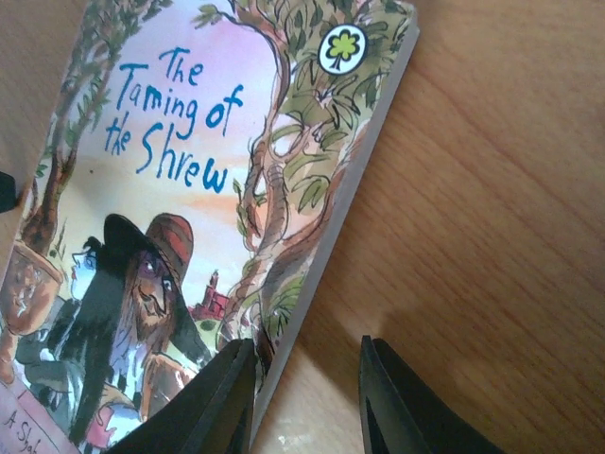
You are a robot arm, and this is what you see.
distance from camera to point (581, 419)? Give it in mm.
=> 78 mm.
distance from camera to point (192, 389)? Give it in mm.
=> 67 mm.
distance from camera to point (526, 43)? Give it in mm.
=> 85 mm.
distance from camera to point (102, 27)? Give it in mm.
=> 137 mm.
